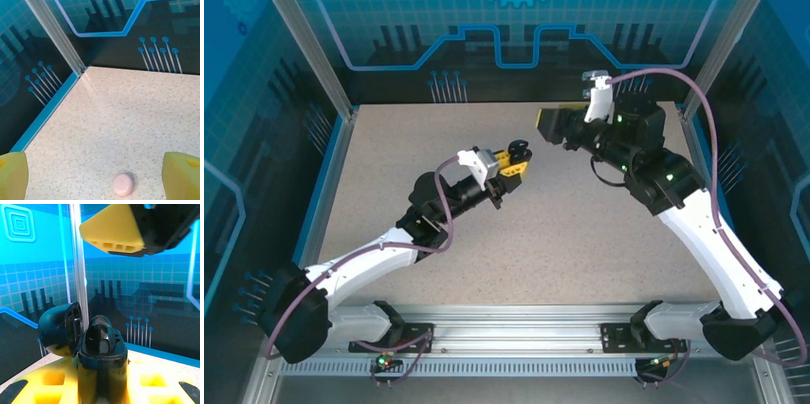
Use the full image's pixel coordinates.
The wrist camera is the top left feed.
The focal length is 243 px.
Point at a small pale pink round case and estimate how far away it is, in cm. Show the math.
Position in the image: (122, 184)
Endpoints: (124, 172), (124, 196)
Span in the image = 196 - 172 = 24 px
Real span: about 4.9 cm
Distance = focal length * real span / span in the image = 243 * 4.9 / 24 = 49.6 cm
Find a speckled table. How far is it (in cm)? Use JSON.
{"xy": [170, 121], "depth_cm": 61.4}
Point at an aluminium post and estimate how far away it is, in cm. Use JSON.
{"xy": [37, 10], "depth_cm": 84.5}
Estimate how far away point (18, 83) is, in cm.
83.3
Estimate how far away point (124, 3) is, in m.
0.657
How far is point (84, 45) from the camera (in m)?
0.897
